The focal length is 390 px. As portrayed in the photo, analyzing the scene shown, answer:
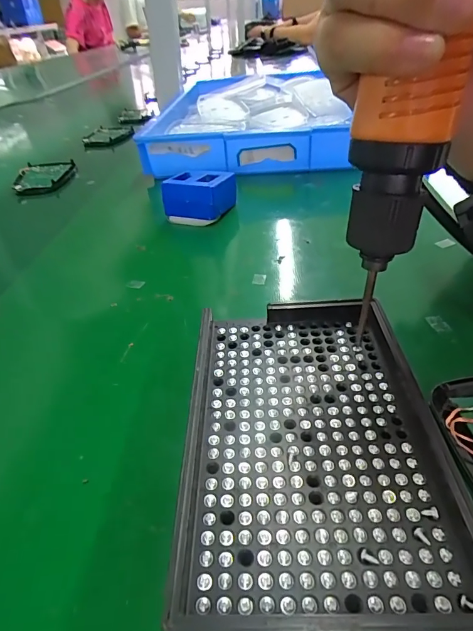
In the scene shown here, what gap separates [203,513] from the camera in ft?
0.426

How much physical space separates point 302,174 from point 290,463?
358 mm

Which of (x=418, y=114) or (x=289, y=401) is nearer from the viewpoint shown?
(x=418, y=114)

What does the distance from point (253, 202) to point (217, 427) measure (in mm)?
342

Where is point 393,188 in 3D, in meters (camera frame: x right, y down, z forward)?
(0.056, -0.045, 0.137)

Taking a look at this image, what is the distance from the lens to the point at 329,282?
260 millimetres

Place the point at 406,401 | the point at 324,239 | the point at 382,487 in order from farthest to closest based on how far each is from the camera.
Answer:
the point at 324,239 > the point at 406,401 > the point at 382,487

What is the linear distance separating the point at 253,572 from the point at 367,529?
0.124 feet

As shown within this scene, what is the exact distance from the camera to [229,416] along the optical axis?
161 mm

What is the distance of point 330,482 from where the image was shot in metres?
0.135

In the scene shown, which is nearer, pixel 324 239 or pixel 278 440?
pixel 278 440

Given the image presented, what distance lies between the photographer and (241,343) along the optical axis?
19.5 centimetres

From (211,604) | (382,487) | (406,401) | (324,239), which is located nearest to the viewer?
(211,604)

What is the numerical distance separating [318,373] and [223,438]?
53 mm

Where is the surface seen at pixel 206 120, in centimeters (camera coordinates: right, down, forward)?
(-4.0, -25.9, 51.7)

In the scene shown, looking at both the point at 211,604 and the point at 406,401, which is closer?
the point at 211,604

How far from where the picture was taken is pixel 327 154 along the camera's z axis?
0.409 meters

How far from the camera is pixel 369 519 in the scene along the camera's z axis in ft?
0.409

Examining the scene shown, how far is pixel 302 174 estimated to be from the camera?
0.427 metres

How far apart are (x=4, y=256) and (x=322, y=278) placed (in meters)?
0.902

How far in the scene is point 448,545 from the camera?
117 millimetres

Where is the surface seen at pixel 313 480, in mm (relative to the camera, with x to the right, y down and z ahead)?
(27, 58, 136)

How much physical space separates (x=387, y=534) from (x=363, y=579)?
0.016 metres
